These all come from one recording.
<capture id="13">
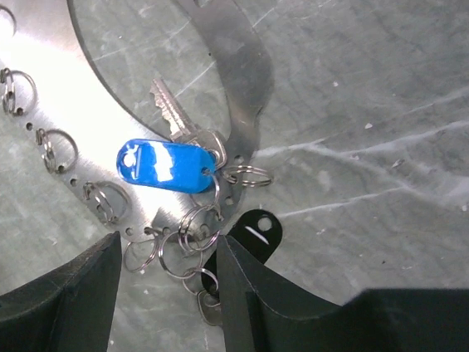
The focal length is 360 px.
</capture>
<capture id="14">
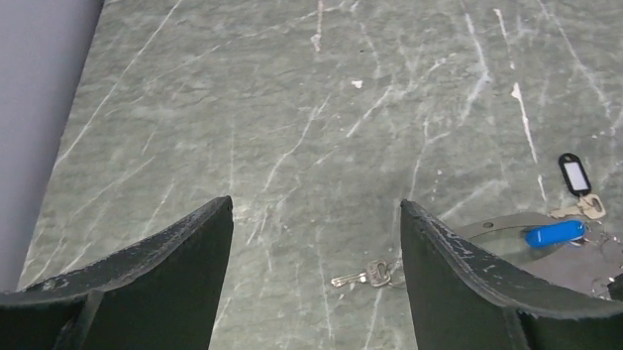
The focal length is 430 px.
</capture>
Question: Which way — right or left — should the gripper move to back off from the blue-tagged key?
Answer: left

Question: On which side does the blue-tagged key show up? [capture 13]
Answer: left

